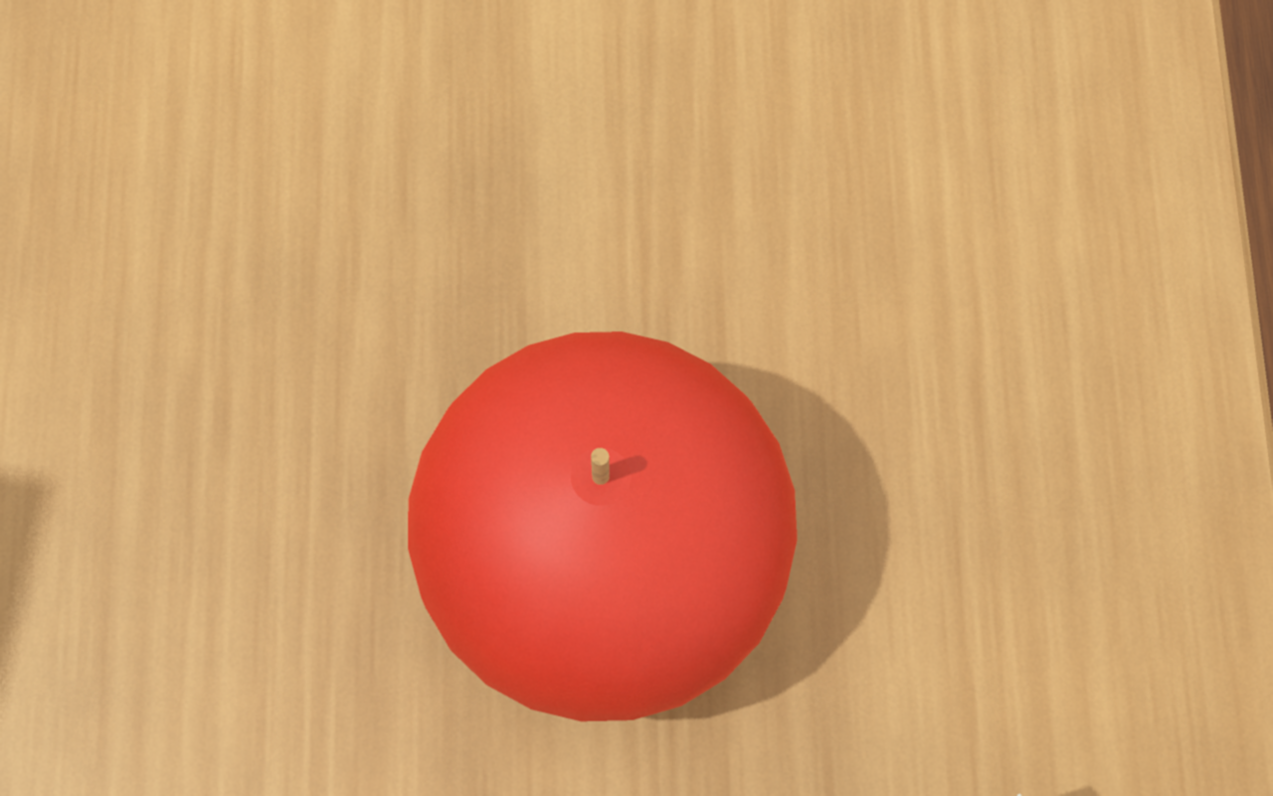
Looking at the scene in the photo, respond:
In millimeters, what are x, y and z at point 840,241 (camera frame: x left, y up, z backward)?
(-36, 28, -379)

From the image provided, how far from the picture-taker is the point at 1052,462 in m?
0.367

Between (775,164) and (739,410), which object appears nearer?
(739,410)

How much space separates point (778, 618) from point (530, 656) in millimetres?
61

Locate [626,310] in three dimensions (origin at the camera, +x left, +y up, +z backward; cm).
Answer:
(0.2, 1.5, -37.5)

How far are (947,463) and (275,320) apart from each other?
0.393 feet

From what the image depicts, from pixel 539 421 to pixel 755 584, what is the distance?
4.0 centimetres

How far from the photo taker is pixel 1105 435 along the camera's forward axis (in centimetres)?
36.9

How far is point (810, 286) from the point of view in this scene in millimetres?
377

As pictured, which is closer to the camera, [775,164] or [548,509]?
[548,509]

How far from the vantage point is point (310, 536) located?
0.362 m

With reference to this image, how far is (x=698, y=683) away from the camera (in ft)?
1.053

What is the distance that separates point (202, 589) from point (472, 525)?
71mm

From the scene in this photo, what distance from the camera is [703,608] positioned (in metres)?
0.310

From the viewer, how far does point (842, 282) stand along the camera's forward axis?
1.237 feet

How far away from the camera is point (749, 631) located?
32.0 centimetres

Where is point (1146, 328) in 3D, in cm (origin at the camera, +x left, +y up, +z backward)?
(-9.0, 1.2, -37.5)

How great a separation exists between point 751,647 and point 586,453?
0.043 m

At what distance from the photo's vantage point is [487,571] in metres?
0.310

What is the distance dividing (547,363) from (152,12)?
124 millimetres
